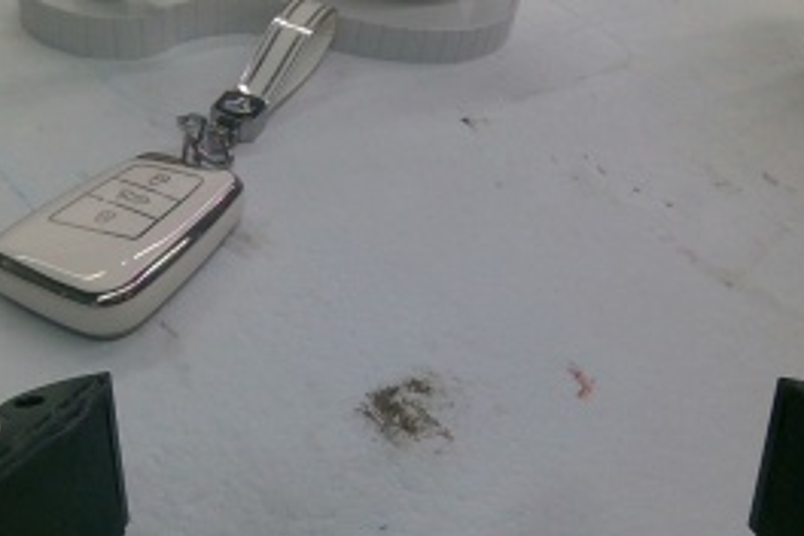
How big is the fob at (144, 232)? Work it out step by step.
Actual size ≈ 6.7 cm
Edges: (25, 307), (232, 178)
Size in pixels = √((232 − 25)² + (307 − 178)²) = 244 px
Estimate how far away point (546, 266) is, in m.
0.224
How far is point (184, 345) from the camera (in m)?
0.170
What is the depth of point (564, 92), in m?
0.318
